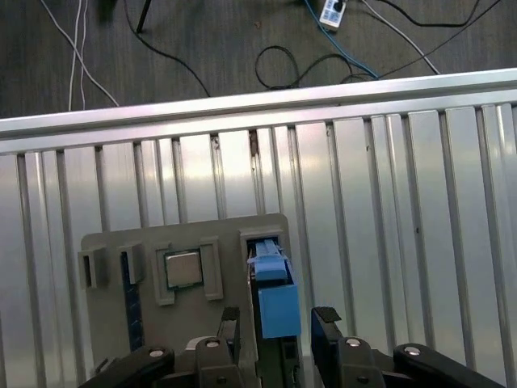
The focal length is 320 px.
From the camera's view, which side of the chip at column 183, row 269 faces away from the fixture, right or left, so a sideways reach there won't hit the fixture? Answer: Right
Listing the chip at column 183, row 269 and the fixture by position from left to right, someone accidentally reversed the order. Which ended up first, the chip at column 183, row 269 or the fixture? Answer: The chip
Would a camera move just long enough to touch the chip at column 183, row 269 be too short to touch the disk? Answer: No
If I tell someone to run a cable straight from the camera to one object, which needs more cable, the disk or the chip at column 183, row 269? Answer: The chip
